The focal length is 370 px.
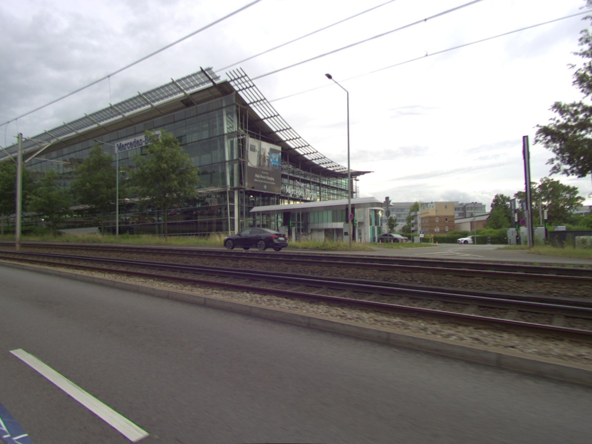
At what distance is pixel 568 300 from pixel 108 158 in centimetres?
4765

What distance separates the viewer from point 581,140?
1767cm

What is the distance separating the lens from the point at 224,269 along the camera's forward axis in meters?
12.1

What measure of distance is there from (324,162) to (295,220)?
11586 mm

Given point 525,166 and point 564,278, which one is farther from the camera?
point 525,166

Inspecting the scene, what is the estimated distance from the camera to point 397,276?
9.23 meters

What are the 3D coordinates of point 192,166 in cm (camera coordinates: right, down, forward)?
(-1063, -553, 3749)

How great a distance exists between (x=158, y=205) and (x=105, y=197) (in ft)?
23.4

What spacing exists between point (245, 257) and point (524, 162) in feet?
79.3

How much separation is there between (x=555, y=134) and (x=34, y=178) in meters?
67.8

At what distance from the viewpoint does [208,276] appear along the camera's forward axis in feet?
36.7

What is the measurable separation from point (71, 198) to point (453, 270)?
5609 centimetres

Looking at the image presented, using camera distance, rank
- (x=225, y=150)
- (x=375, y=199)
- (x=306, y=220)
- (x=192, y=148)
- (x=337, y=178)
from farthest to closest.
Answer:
(x=337, y=178), (x=306, y=220), (x=192, y=148), (x=225, y=150), (x=375, y=199)

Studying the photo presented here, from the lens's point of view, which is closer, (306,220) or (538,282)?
(538,282)

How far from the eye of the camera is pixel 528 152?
90.8 feet

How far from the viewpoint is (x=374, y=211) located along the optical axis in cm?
6770

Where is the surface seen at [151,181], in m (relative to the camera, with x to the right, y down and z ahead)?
(-14.24, -3.87, 35.84)

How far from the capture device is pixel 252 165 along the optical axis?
52.7 metres

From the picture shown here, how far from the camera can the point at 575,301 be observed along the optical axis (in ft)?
22.0

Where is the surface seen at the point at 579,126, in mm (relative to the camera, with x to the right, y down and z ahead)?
(13707, -4513, 18395)

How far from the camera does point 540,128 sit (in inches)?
771

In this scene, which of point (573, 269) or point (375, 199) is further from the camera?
point (375, 199)

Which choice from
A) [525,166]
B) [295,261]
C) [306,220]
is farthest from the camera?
[306,220]
